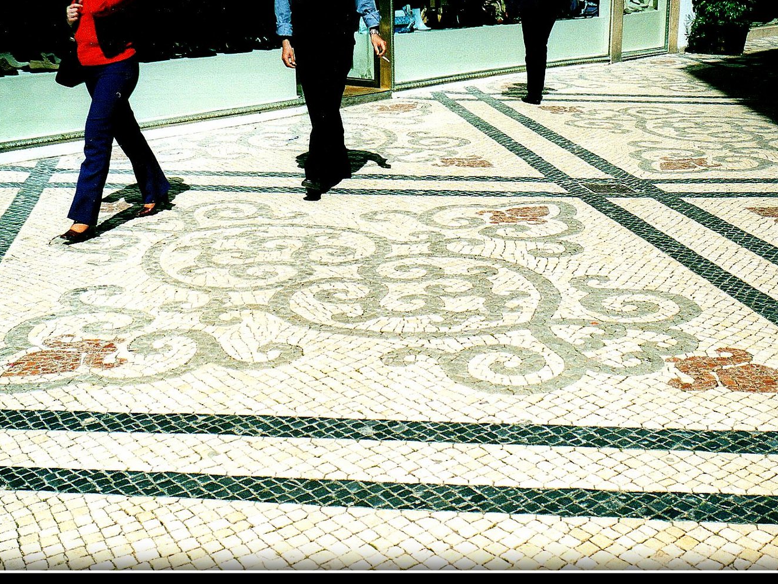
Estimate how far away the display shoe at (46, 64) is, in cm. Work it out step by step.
Edge pixels: (27, 62), (61, 60)
Real span across the line of sight ≈ 19.5 cm
Span in the image = √((61 - 27)² + (62 - 60)²) = 34 px
Focal length ≈ 900 px
Distance = focal length · real span / span in the image = 900 · 19.5 / 34 = 516.2 cm
